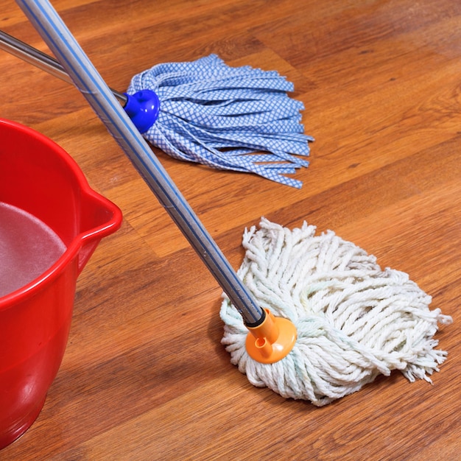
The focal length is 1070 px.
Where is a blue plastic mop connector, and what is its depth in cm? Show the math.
Position in the image: (143, 109)
Edge pixels: (141, 90), (144, 132)
Apparent span = √((144 - 141)² + (132 - 90)²) = 42 px
Actual span ≈ 6.1 cm
Depth = focal length · actual span / apparent span = 1070 · 6.1 / 42 = 155.4 cm
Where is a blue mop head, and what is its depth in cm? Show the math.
Position in the image: (227, 118)
Edge pixels: (131, 81), (308, 149)
Apparent span = √((308 - 131)² + (149 - 81)²) = 190 px
Actual span ≈ 28.2 cm
Depth = focal length · actual span / apparent span = 1070 · 28.2 / 190 = 158.8 cm
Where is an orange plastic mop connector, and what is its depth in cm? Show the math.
Position in the image: (271, 339)
Edge pixels: (250, 356), (291, 322)
Apparent span = √((291 - 250)² + (356 - 322)²) = 53 px
Actual span ≈ 6.3 cm
Depth = focal length · actual span / apparent span = 1070 · 6.3 / 53 = 127.2 cm
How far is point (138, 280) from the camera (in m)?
1.396
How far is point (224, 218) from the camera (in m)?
1.481
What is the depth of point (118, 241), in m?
1.449
